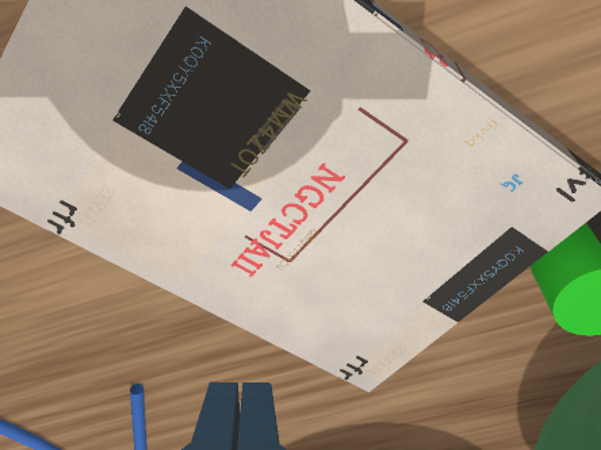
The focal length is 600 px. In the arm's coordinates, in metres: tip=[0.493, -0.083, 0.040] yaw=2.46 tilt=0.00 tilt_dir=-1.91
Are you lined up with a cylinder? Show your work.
Cylinder: at (590, 285)
Going straight down, the gripper lands at: (258, 203)
Offset right in the picture ≈ 0.109 m
Offset up in the picture ≈ -0.025 m
Picture right, in the arm's axes = (cos(yaw), sin(yaw)) = (cos(2.46), sin(2.46)) = (-0.777, 0.630)
Picture up, in the arm's axes = (-sin(yaw), cos(yaw)) = (-0.630, -0.777)
Move = offset right × picture right + offset up × picture up = 0.109 × (-0.777, 0.630) + (-0.025) × (-0.630, -0.777) = (-0.069, 0.088) m
Target = tip + move = (0.493, -0.083) + (-0.069, 0.088) = (0.424, 0.005) m
Distance to move = √((-0.069)² + 0.088²) = 0.112 m
Lined up (within 0.02 m)? 0.112 ≥ 0.02, so no
